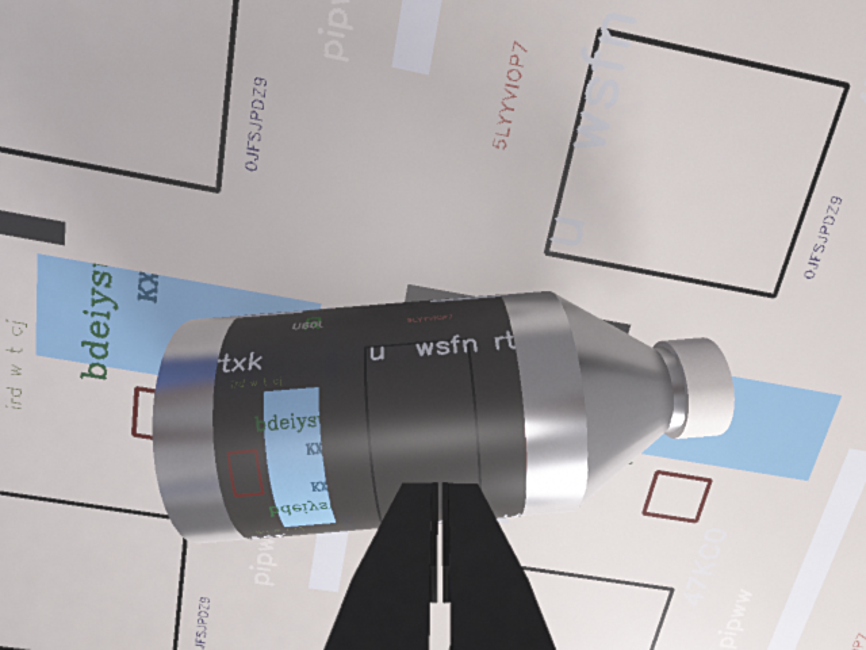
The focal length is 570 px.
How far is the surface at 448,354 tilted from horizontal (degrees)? 48°.
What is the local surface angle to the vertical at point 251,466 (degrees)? 86°.
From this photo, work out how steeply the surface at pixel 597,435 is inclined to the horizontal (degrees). 33°.
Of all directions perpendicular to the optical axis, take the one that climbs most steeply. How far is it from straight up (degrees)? 75°.
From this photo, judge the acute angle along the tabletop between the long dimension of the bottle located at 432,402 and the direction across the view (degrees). 4°.
